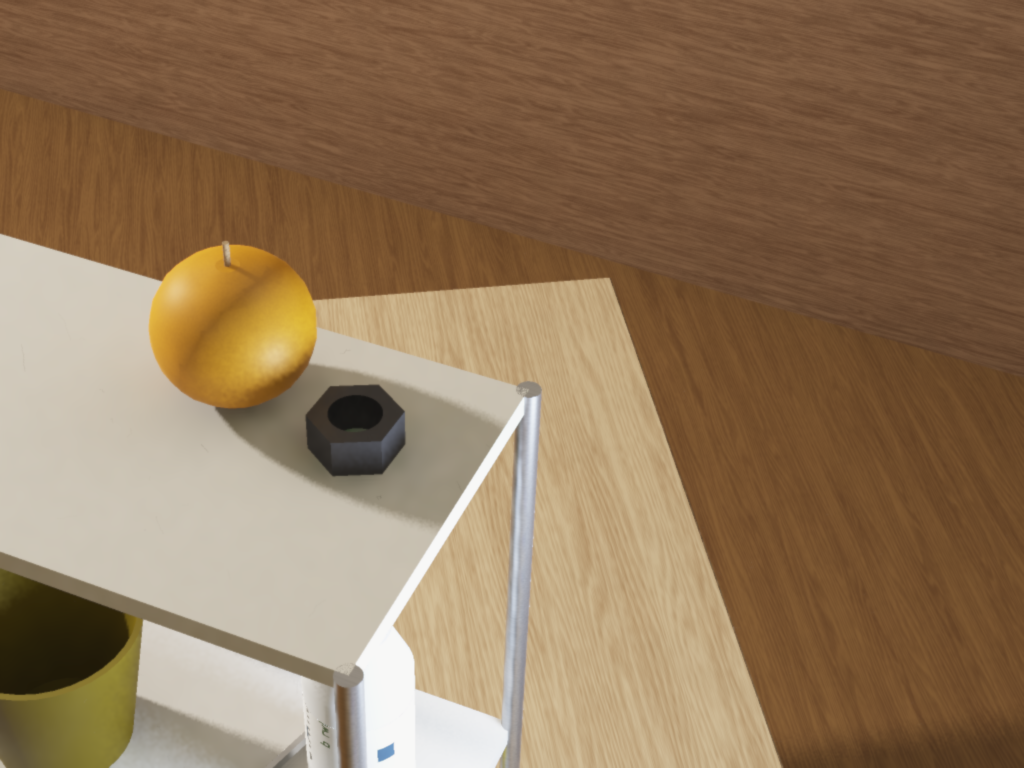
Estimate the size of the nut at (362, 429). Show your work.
Real span ≈ 3.6 cm
Edge pixels: (306, 431), (404, 428)
Apparent span = sqrt((404 - 306)^2 + (431 - 428)^2) = 98 px
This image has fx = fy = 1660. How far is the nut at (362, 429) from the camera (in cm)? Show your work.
Distance from the camera = focal length * real span / apparent span = 1660 * 3.6 / 98 = 61.0 cm
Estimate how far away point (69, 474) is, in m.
0.61
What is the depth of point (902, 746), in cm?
232.2
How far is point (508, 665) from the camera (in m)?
0.76
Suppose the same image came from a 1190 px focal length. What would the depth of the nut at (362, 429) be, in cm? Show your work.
Distance from the camera = focal length * real span / apparent span = 1190 * 3.6 / 98 = 43.7 cm
